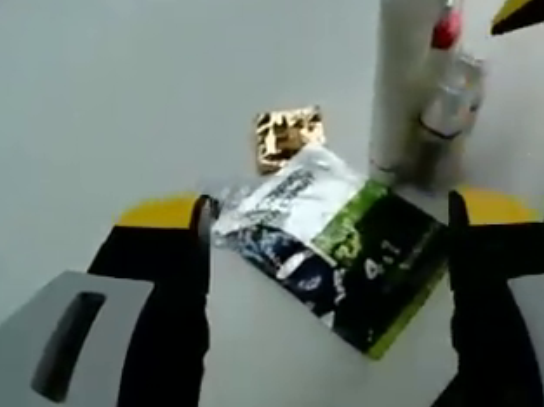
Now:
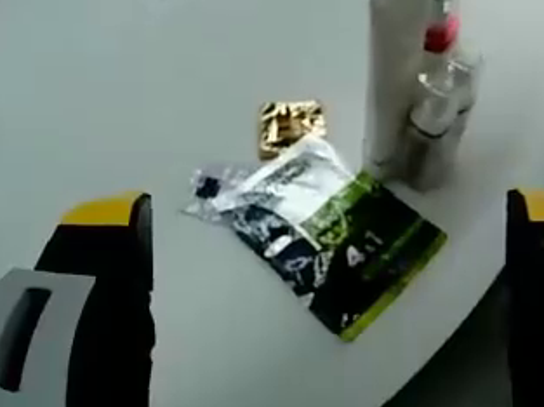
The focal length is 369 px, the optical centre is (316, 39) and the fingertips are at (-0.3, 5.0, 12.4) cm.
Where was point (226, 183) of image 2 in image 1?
[227, 203]
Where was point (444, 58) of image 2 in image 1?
[451, 54]
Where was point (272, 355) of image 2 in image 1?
[298, 380]
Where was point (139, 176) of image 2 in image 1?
[145, 191]
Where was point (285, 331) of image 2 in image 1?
[310, 354]
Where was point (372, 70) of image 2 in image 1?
[382, 69]
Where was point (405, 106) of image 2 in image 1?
[415, 107]
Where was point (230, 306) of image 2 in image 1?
[247, 334]
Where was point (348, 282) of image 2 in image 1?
[369, 297]
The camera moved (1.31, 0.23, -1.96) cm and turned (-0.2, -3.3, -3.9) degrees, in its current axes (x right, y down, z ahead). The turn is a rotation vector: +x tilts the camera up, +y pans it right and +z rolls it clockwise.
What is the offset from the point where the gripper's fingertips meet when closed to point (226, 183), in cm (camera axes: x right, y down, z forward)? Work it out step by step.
In image 1: (227, 203)
Lens distortion: too large to triangulate
Depth ≈ 30.1 cm
Right of the camera ≈ -7.9 cm
Down from the camera ≈ 12.7 cm
From the fingertips = (right, down, depth) - fingertips = (-7.9, 12.7, 30.1) - (-0.3, 5.0, 12.4) = (-7.6, 7.7, 17.7) cm
Between the fingers? no
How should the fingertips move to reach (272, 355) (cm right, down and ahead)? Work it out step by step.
In image 1: (298, 380)
Lens distortion: noticeable, but triangulation still works here
With the camera's turn undone = (298, 380) rotated by (0.2, 3.3, 3.9) degrees = (296, 375)
Parallax in x = 296 - 272 = 24 px
Pixels from centre = 296 - 316 = -20 px
Depth = (focal length * move right - pixels from centre * move ahead) / parallax = (369 * 1.31 - (-20) * (-1.96)) / 24 = (483.39 - 39.2) / 24 = 444.19 / 24 = 18.5 cm
Right of the camera ≈ -3.1 cm
Down from the camera ≈ 21.9 cm
From the fingertips = (right, down, depth) - fingertips = (-3.1, 21.9, 18.5) - (-0.3, 5.0, 12.4) = (-2.8, 16.9, 6.1) cm
Between the fingers? no
